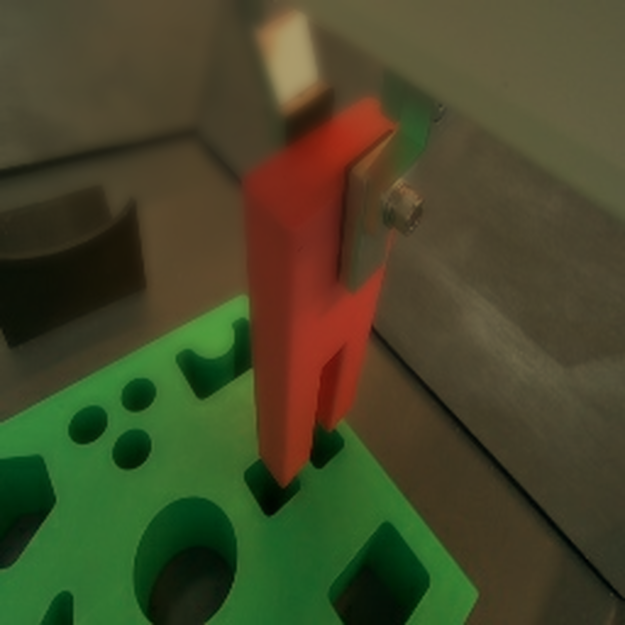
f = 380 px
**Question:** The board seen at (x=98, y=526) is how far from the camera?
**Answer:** The depth of the board seen at (x=98, y=526) is 0.202 m.

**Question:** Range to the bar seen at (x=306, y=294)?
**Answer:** The camera sees the bar seen at (x=306, y=294) at a depth of 0.127 m.

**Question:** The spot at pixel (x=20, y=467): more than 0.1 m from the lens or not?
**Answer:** Yes.

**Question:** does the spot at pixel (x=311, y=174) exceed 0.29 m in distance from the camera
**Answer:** No.

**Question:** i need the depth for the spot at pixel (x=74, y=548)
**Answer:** Relative to the camera, the spot at pixel (x=74, y=548) sits at a depth of 0.195 m.

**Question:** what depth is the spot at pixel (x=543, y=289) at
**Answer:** The depth at the spot at pixel (x=543, y=289) is 0.328 m.

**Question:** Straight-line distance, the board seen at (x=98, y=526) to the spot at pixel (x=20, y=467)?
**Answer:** The vector from the board seen at (x=98, y=526) to the spot at pixel (x=20, y=467) has a length of 0.063 m.

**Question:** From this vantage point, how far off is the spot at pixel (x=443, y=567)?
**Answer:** The distance between the lens and the spot at pixel (x=443, y=567) is 0.216 m.

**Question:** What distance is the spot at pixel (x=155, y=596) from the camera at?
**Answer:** The distance from the camera to the spot at pixel (x=155, y=596) is 0.228 m.

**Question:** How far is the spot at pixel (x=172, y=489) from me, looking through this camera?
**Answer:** The spot at pixel (x=172, y=489) appears at a camera distance of 0.219 m.

